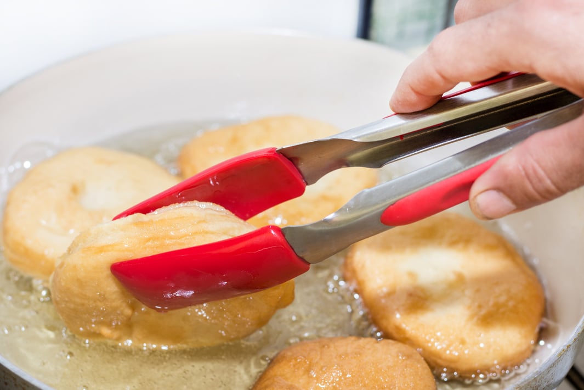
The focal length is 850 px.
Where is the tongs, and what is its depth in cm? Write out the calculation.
Pixel: (356, 215)
Opposite edges: (125, 284), (566, 92)
Apparent size = √((566 − 125)² + (284 − 92)²) = 481 px
Actual size ≈ 17.7 cm
Distance = focal length × actual size / apparent size = 850 × 17.7 / 481 = 31.3 cm
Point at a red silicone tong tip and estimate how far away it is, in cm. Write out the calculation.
Pixel: (212, 269)
Opposite edges: (124, 285), (306, 262)
Apparent size = √((306 − 124)² + (285 − 262)²) = 183 px
Actual size ≈ 6.8 cm
Distance = focal length × actual size / apparent size = 850 × 6.8 / 183 = 31.6 cm
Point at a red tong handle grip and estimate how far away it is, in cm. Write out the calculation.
Pixel: (434, 197)
Opposite edges: (382, 223), (500, 156)
Apparent size = √((500 − 382)² + (223 − 156)²) = 136 px
Actual size ≈ 4.8 cm
Distance = focal length × actual size / apparent size = 850 × 4.8 / 136 = 30.0 cm
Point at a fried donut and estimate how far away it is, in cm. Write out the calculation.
Pixel: (135, 319)
Opposite edges: (52, 277), (293, 289)
Apparent size = √((293 − 52)² + (289 − 277)²) = 241 px
Actual size ≈ 9.4 cm
Distance = focal length × actual size / apparent size = 850 × 9.4 / 241 = 33.2 cm
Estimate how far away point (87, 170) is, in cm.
40.8
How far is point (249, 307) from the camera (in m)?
0.342
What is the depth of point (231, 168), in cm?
32.7
